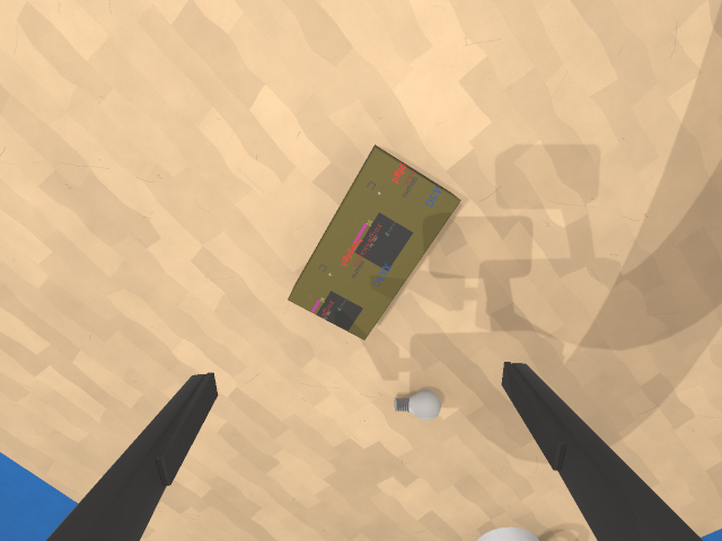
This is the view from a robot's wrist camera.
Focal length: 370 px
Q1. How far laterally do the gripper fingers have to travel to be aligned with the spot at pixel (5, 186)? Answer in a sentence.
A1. Taken left-right from the claw, the spot at pixel (5, 186) is located 0.255 meters left.

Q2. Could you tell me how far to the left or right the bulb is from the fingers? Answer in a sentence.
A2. The left-right offset of the bulb with respect to the end effector is 0.052 meters right.

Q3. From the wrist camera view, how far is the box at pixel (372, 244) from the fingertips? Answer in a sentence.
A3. Measured at the fingertips, my distance to the box is 0.137 meters.

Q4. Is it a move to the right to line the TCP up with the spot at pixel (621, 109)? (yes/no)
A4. Yes.

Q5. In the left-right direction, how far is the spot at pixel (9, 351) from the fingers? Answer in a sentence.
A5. To line the gripper up with the spot at pixel (9, 351), it needs to move 0.300 meters left.

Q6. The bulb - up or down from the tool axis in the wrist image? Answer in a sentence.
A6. From the wrist cam's viewpoint, getting the tool on the bulb means going down.

